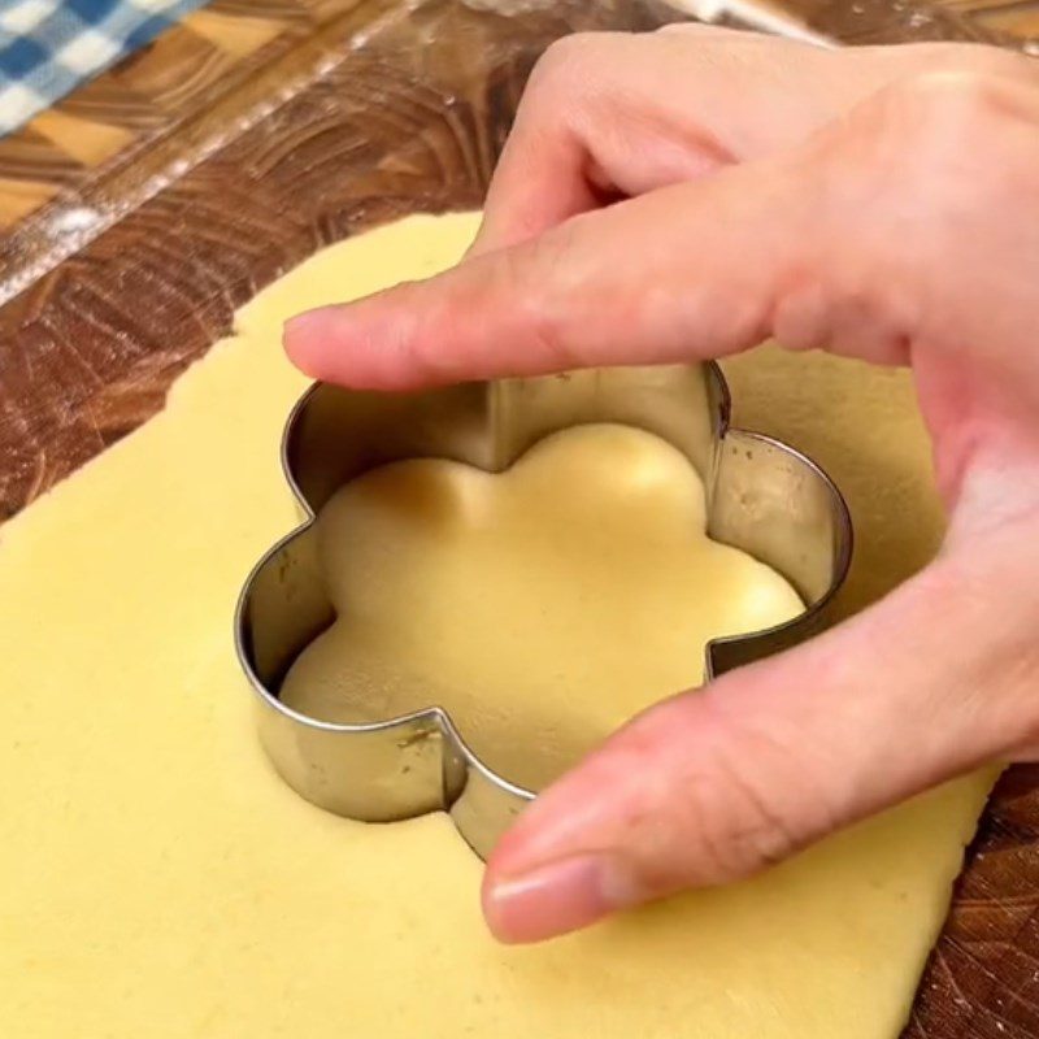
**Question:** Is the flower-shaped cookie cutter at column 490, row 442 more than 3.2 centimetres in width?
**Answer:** Yes.

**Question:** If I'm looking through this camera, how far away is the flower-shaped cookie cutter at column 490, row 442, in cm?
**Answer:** It's 28.6 centimetres away.

